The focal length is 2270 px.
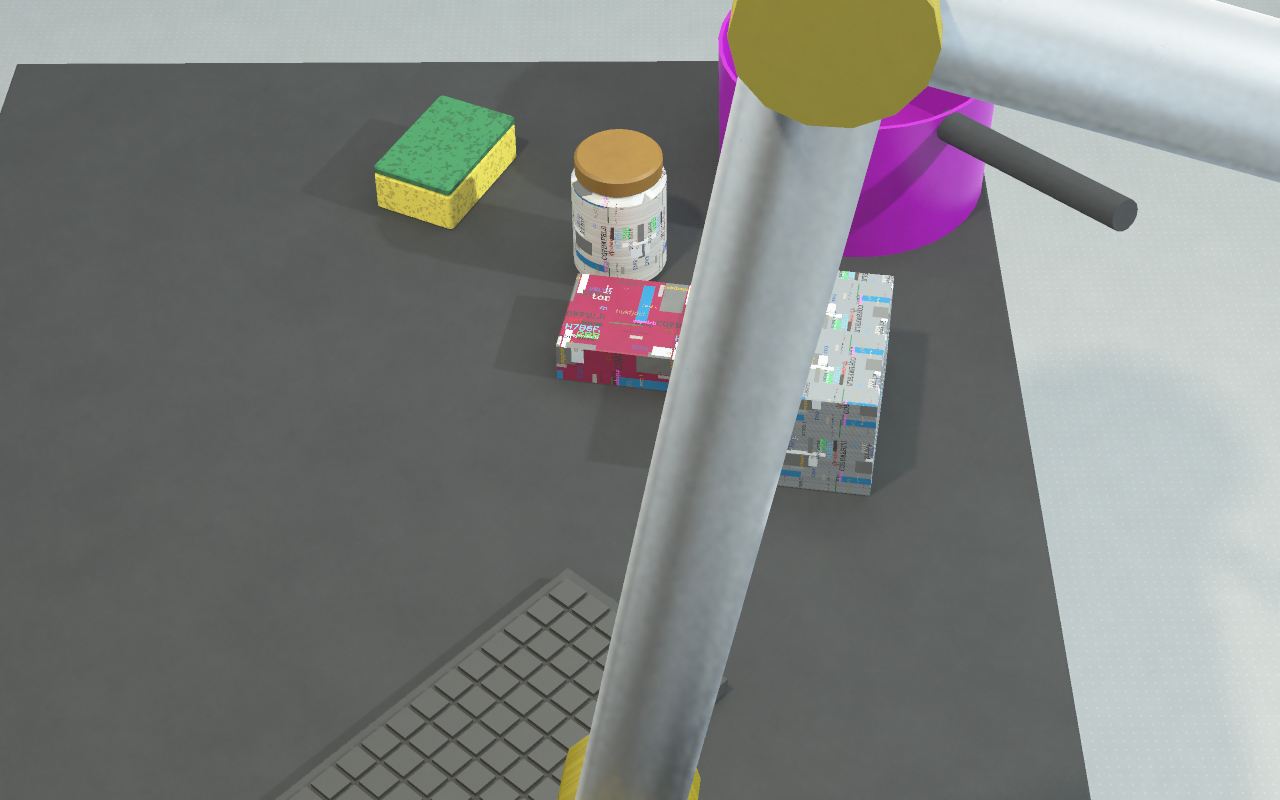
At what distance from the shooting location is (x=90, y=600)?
138.7 centimetres

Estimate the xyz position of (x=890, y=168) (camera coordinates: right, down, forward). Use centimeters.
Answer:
(17.2, -15.9, 156.0)

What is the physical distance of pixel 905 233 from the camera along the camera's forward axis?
5.273ft

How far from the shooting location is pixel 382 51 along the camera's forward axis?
3182 mm

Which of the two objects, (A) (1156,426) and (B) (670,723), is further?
(A) (1156,426)

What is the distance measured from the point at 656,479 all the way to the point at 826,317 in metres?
0.528

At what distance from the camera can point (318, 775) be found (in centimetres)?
127.3

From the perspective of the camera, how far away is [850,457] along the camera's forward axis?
142.4 centimetres

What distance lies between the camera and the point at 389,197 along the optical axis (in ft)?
5.404

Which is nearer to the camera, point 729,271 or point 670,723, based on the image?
point 729,271

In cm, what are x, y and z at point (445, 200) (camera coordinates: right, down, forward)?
(-13.9, -14.2, 162.2)

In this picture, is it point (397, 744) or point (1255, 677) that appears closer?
point (397, 744)

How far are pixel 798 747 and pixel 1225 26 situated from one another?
63.5cm

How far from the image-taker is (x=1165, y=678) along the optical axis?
2.359 metres

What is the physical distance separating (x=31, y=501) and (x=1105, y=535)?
1.391 meters

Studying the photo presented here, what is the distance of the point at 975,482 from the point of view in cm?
145.4

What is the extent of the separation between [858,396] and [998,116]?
1.742 meters

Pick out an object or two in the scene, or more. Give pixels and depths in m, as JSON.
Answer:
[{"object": "jar", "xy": [619, 206], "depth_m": 1.536}]
